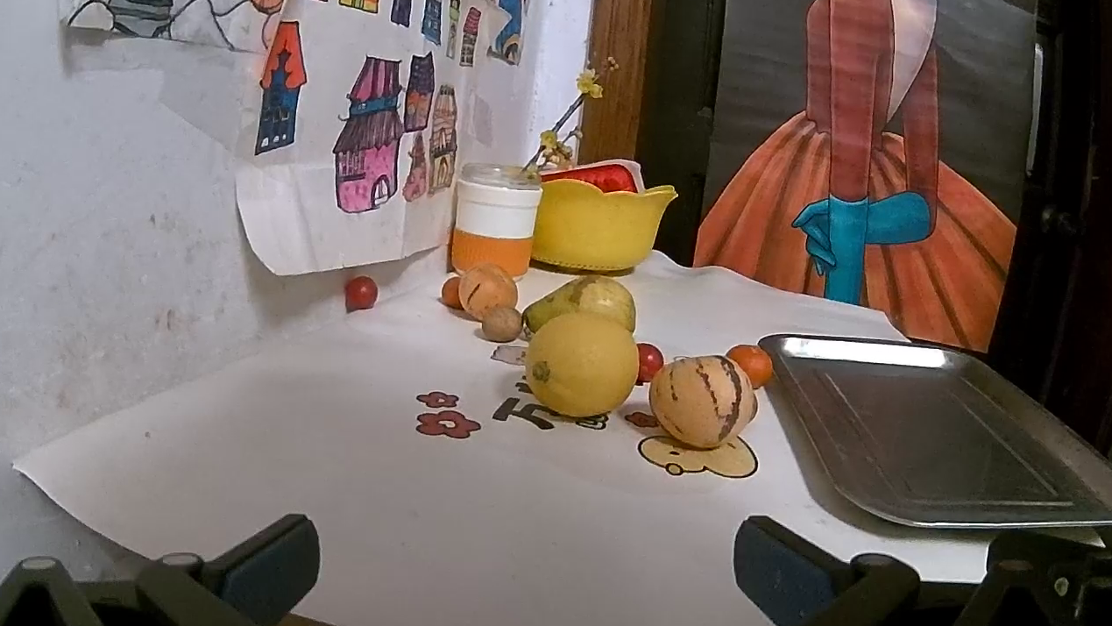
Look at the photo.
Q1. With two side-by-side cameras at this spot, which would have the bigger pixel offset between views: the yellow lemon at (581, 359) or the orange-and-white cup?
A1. the yellow lemon

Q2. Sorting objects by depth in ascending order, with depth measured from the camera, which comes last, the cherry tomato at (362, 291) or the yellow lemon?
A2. the cherry tomato

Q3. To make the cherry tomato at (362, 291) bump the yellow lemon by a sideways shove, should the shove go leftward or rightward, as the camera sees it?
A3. rightward

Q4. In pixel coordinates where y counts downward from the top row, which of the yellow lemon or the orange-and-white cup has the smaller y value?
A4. the orange-and-white cup

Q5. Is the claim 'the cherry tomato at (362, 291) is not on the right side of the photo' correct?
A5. yes

